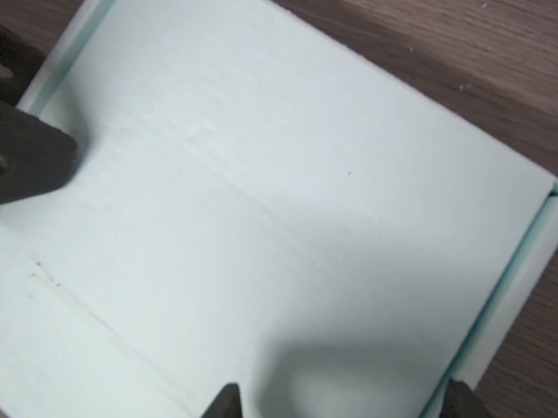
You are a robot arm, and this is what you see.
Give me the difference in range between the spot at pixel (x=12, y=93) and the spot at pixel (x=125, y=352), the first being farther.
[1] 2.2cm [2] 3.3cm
[2] 3.3cm
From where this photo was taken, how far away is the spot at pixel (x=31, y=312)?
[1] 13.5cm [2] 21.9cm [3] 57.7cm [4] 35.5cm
[1] 13.5cm
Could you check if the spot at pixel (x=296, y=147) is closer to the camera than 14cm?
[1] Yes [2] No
[1] Yes
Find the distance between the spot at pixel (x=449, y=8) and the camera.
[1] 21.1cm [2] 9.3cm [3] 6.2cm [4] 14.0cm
[4] 14.0cm
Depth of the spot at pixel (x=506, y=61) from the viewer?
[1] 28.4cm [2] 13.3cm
[2] 13.3cm
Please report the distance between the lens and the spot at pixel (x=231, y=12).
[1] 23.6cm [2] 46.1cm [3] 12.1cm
[3] 12.1cm
